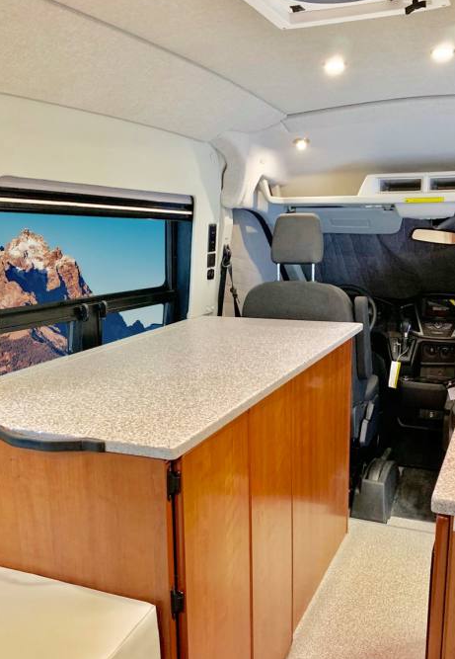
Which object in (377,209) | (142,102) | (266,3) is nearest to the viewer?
(266,3)

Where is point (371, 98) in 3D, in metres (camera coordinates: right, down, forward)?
(0.68, -1.09, 2.90)

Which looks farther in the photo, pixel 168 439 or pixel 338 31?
pixel 338 31

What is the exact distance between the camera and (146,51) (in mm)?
2036

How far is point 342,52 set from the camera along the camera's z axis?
2.24 metres

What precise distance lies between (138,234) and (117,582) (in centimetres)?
236

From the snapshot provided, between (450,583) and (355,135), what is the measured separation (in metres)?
2.75

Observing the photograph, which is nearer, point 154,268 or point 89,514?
point 89,514

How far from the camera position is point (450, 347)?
3980 mm

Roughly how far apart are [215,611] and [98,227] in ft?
7.12

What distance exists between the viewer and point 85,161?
7.56 ft

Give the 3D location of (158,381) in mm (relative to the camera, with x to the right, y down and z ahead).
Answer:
(-201, 153, 1784)

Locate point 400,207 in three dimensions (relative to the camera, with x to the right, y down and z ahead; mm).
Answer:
(1072, -753, 3805)

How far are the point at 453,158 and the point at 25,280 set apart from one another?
8.33 ft

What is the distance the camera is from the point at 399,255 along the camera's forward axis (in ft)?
14.1

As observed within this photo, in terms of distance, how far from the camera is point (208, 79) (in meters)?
2.43

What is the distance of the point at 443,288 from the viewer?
4374mm

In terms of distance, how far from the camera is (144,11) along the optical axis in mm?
1759

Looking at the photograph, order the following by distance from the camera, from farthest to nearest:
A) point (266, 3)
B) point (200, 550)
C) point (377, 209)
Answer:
point (377, 209) > point (266, 3) > point (200, 550)

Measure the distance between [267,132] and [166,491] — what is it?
258 cm

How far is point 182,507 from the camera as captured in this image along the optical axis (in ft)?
4.22

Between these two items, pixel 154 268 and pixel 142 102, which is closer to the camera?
pixel 142 102

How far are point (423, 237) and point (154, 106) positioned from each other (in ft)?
7.49
